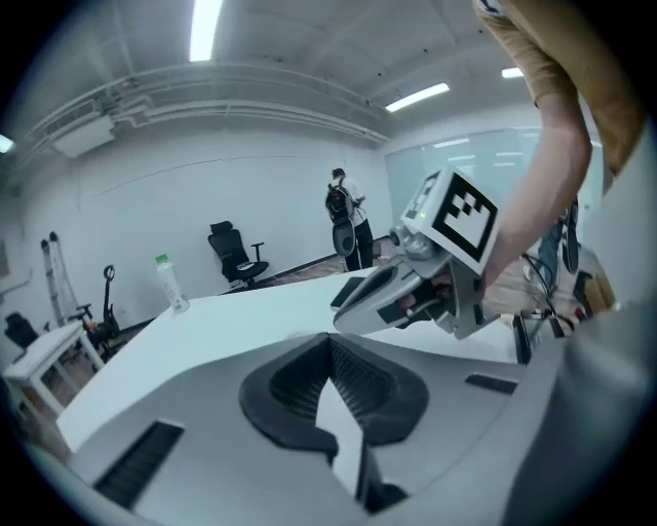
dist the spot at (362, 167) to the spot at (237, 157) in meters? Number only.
3.03
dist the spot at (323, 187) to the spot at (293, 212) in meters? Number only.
0.91
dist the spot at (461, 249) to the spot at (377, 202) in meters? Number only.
4.65
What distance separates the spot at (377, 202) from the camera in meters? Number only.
4.22
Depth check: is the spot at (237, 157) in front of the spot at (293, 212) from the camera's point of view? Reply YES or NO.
YES.
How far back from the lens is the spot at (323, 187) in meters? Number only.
3.07
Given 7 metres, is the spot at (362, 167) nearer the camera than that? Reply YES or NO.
YES.
